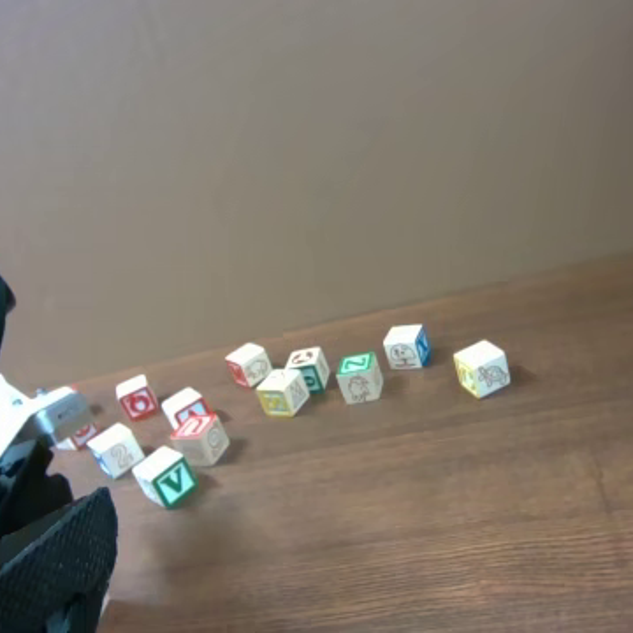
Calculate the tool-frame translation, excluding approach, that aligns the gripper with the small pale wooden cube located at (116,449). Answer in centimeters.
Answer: Shift 23.1 centimeters left and 22.8 centimeters down.
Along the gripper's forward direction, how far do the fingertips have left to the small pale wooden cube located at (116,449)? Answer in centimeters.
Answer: Roughly 31.2 centimeters ahead of the tips.
